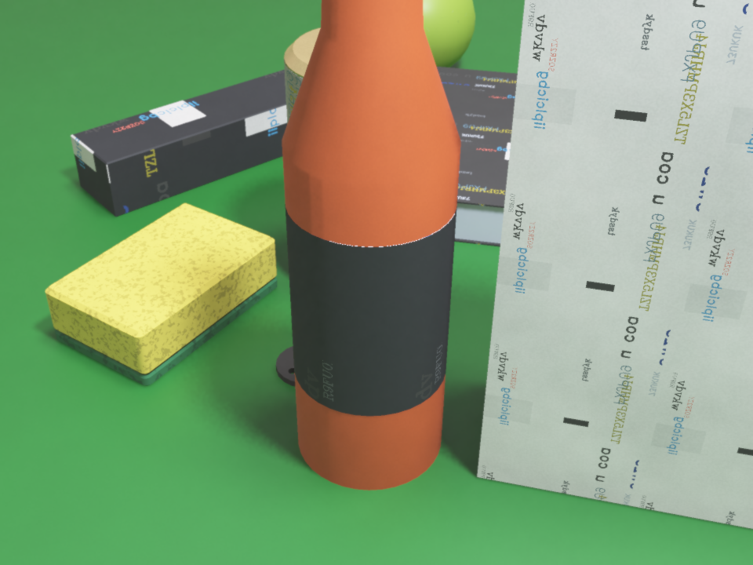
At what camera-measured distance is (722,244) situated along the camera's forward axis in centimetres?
29.7

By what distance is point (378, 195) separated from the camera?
299 millimetres

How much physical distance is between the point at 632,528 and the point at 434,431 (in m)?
0.083

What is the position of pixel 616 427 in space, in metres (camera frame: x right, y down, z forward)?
(0.088, 0.053, 0.350)

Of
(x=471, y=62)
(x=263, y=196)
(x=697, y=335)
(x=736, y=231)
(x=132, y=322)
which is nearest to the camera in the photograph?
(x=736, y=231)

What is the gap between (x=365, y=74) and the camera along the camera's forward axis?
0.287 meters

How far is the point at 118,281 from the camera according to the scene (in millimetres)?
438

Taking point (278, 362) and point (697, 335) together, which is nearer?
point (697, 335)

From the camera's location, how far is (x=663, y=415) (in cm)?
34.1

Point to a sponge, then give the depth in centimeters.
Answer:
(162, 292), 43.1 centimeters

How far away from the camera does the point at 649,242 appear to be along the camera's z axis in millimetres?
303

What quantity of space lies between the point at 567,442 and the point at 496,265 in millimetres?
160

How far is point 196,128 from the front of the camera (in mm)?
554

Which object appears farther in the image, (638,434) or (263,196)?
(263,196)

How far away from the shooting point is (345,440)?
0.363m

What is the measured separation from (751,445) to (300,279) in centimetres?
17.0

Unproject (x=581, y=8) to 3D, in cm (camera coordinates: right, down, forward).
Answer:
(5.7, -7.6, 26.7)

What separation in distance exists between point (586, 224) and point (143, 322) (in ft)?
0.665
